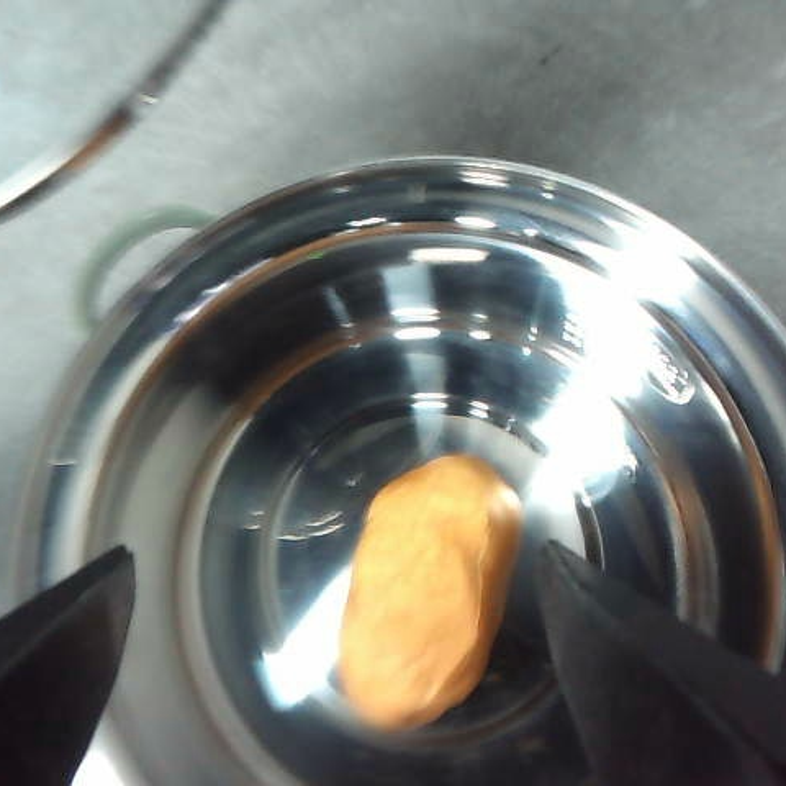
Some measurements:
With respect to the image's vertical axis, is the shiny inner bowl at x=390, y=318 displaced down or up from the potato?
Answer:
up
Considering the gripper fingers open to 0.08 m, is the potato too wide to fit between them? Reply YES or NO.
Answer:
NO
